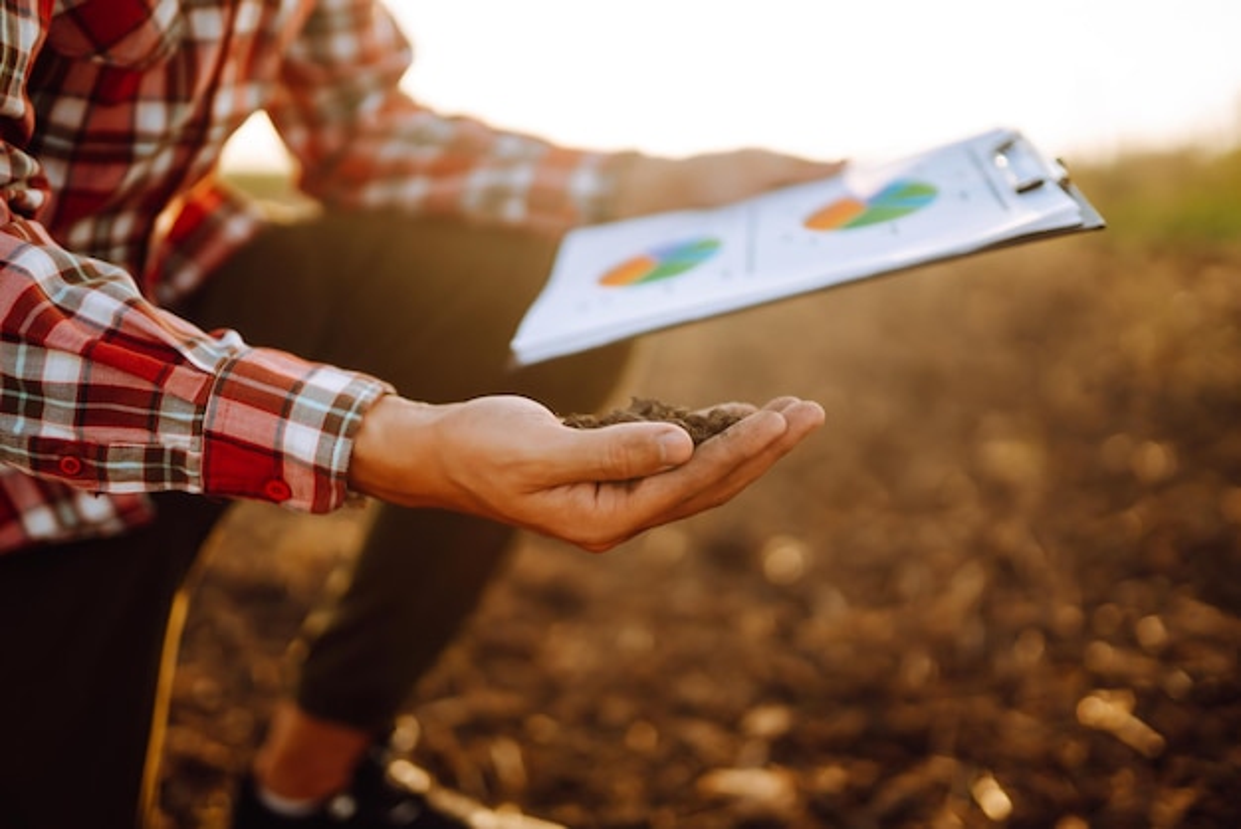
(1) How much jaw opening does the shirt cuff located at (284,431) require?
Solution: The shirt cuff located at (284,431) is roughly 7.1 cm across.
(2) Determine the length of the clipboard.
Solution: The maximum extent of the clipboard is roughly 27.5 cm.
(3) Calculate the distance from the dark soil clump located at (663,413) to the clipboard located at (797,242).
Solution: From the dark soil clump located at (663,413) to the clipboard located at (797,242) it is 19.1 cm.
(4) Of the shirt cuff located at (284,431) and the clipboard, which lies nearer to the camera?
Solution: Between the clipboard and the shirt cuff located at (284,431), the nearer to the camera turns out to be the shirt cuff.
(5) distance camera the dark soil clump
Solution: Measured from the camera, the dark soil clump is 67.2 cm away.
